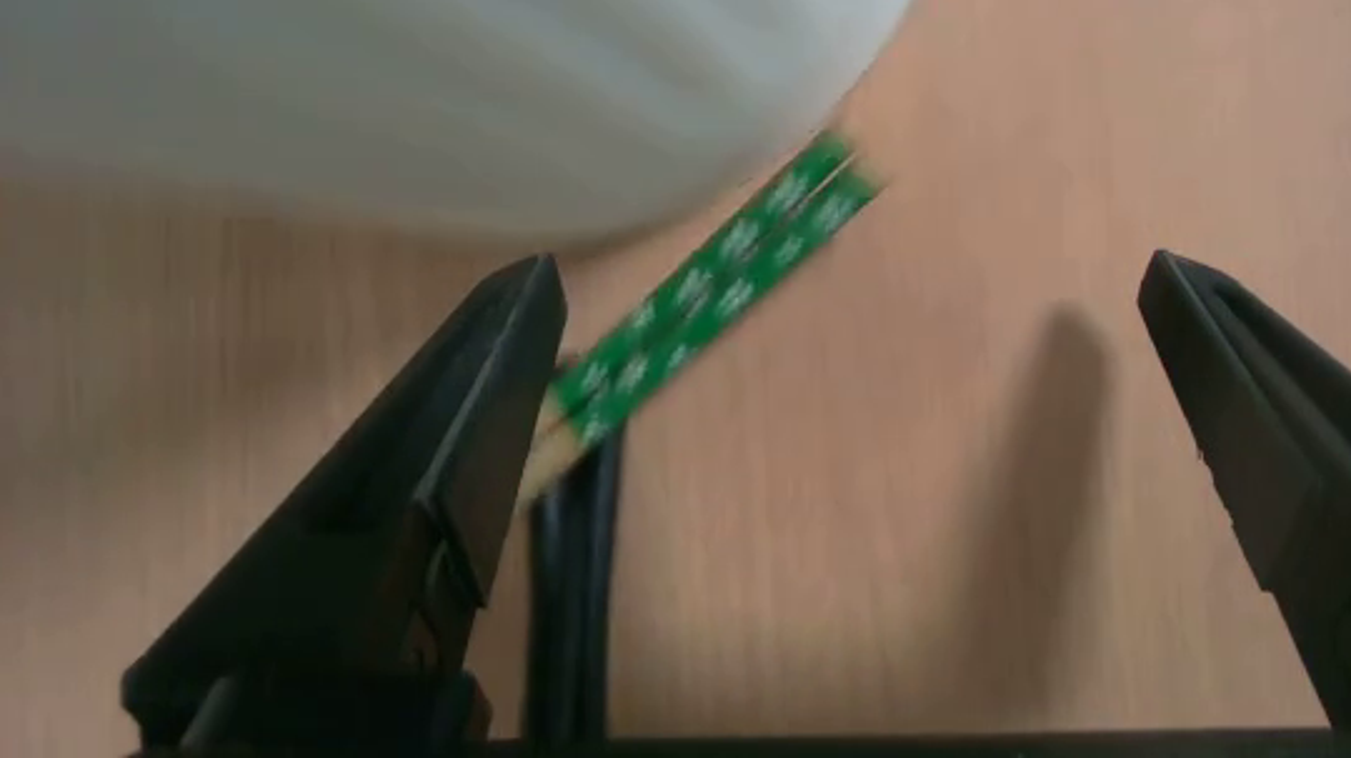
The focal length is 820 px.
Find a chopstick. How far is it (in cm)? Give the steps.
Location: (711, 296)
Endpoints: (653, 290), (704, 348)
Apparent size = √((704 - 653)² + (348 - 290)²) = 77 px
True size ≈ 1.5 cm
Distance from the camera = focal length × true size / apparent size = 820 × 1.5 / 77 = 16.0 cm
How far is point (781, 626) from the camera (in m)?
0.154
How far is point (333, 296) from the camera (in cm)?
16.4
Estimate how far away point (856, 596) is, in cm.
15.3
